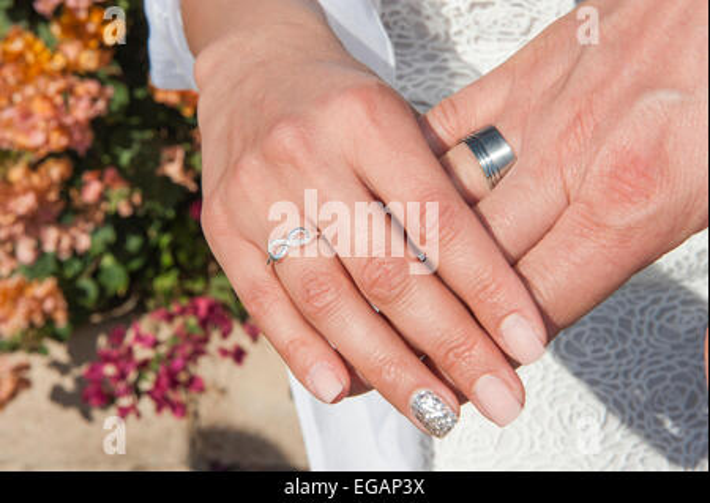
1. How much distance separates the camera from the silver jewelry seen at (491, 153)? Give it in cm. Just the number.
37.3
